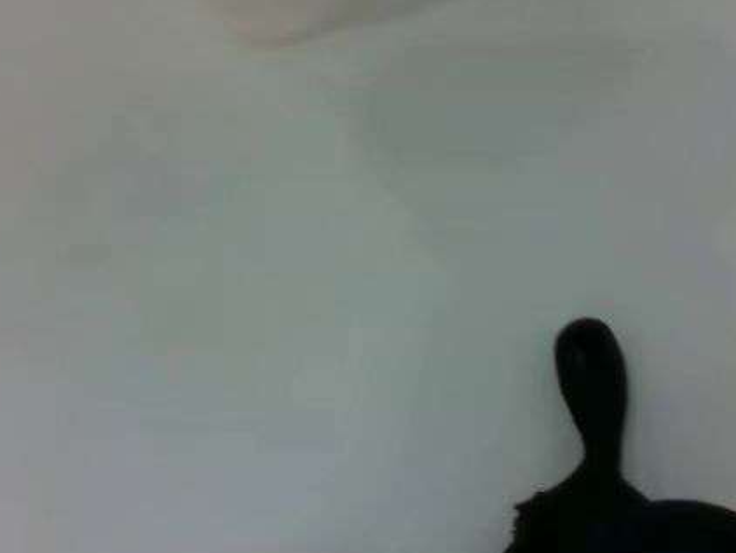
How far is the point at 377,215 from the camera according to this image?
0.851 feet

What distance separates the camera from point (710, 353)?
0.780 feet

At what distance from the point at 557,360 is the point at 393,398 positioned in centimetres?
3.8

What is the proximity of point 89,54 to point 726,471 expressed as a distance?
185 millimetres

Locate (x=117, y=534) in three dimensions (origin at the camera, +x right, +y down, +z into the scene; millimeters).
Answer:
(-56, 57, 231)

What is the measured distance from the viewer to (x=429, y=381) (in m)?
0.24

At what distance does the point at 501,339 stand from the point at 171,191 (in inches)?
3.54

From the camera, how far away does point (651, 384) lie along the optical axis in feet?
0.77

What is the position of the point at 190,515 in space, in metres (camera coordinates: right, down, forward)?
(-0.039, 0.053, 0.232)

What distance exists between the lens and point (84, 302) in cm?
25.3

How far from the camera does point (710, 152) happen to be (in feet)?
0.85

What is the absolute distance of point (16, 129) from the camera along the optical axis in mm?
270

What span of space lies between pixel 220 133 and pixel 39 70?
0.05 m

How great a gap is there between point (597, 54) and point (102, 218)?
13.2cm

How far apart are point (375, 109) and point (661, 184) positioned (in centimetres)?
7.3

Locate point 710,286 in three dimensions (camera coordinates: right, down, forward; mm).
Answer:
(78, 3, 244)

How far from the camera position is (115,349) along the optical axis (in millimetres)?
249

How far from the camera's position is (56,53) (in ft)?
0.90
